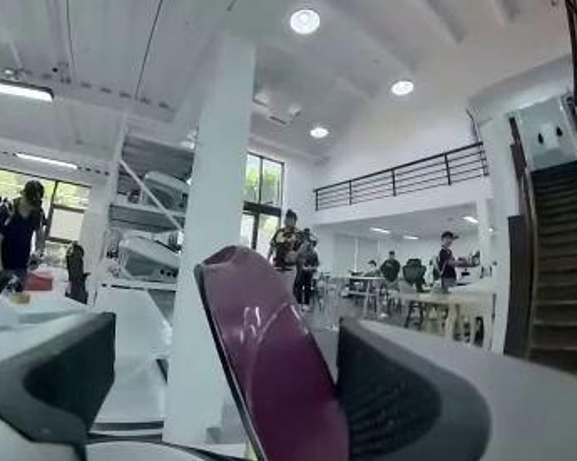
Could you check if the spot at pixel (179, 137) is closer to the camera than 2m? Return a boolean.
false
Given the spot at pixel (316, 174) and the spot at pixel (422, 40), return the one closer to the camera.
the spot at pixel (422, 40)
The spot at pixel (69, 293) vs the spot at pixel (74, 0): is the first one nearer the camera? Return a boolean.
false
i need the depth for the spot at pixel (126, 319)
1.71m
